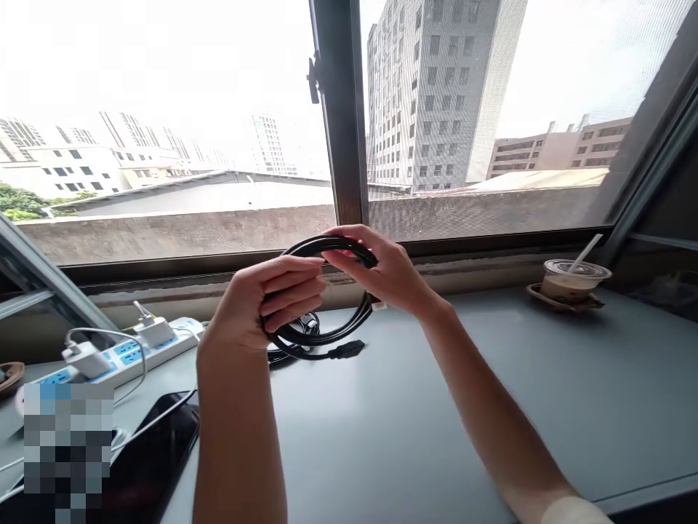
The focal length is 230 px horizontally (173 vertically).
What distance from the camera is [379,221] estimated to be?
190.9cm

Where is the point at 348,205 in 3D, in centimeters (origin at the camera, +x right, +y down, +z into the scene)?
(-0.1, -15.1, 46.2)

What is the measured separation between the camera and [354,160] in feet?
1.37

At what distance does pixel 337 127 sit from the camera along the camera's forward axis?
388mm

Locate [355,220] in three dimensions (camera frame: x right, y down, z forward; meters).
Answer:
(0.013, -0.117, 0.482)

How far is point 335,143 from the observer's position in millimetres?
399

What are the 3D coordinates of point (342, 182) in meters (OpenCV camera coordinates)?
(-0.012, -0.200, 0.436)

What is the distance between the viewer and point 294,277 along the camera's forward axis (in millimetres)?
163

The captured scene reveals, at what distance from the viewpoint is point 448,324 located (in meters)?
0.20

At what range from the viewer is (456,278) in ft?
1.89

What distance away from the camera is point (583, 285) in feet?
1.41

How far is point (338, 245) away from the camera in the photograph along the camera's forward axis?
0.727ft
